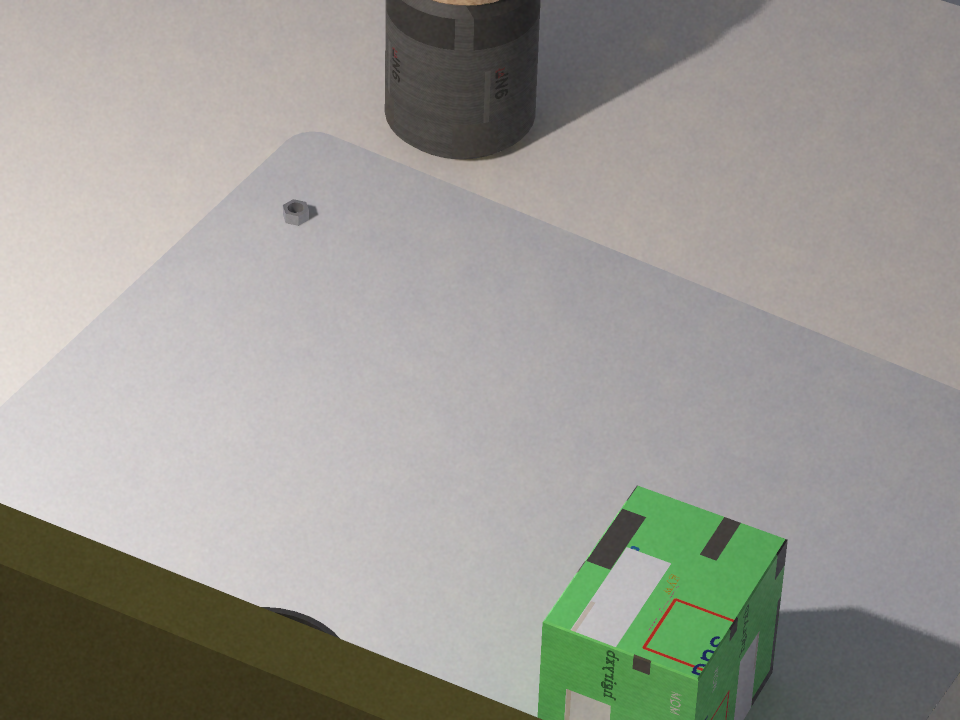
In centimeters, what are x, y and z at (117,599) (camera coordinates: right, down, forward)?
(-9.8, 6.5, 96.7)

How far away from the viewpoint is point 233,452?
177.3cm

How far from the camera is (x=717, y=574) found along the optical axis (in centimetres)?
159.2

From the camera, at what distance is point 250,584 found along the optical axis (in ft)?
5.594

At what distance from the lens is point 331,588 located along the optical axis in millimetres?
1704

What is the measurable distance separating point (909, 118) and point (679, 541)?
0.465 m

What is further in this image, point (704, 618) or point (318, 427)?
point (318, 427)

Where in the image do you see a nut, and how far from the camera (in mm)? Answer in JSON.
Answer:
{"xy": [293, 216], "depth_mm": 1902}

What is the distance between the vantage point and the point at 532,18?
6.268 ft

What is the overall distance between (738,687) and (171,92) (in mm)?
559

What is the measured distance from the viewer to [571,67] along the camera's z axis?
2.018m

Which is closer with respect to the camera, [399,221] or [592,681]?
[592,681]

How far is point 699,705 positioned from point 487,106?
473mm

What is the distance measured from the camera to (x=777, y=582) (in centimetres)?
162.0

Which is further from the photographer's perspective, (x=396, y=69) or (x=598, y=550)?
(x=396, y=69)

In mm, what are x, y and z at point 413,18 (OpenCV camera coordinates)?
(-35, -181, 1894)

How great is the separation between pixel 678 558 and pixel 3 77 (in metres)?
0.588

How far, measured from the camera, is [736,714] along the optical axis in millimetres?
1630
